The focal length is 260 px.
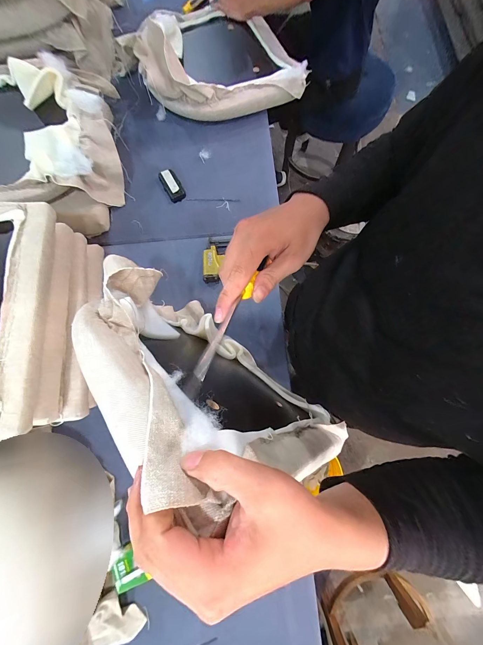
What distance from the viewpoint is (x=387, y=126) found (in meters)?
1.55

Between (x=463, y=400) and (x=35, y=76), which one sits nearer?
(x=463, y=400)

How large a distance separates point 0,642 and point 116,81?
1.44 metres

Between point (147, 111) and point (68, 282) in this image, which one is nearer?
point (68, 282)

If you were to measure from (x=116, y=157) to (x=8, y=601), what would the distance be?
1008mm

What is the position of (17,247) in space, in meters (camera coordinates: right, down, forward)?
(-0.439, -0.147, 0.510)

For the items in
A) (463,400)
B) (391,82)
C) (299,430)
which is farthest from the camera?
(391,82)

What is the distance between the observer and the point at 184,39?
30.73 inches

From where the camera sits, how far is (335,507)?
214 mm

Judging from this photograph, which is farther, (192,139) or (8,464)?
(192,139)

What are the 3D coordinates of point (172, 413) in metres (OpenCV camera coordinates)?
(-0.061, 0.080, 0.236)

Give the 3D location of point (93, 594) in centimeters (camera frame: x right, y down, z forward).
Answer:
(-30.5, 55.8, 56.2)

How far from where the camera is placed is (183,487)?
0.598ft

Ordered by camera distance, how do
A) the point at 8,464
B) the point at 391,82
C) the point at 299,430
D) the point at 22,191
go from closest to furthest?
the point at 299,430
the point at 8,464
the point at 22,191
the point at 391,82

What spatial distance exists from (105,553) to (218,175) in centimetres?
104.0

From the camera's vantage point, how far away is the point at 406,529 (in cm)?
22.8

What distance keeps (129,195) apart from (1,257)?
40.8 centimetres

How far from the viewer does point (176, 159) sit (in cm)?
79.0

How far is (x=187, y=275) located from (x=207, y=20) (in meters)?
0.82

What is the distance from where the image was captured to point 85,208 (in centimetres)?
73.8

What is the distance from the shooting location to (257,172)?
0.86 m

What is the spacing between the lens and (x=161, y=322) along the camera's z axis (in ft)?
1.65

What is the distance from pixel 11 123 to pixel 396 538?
4.043 ft
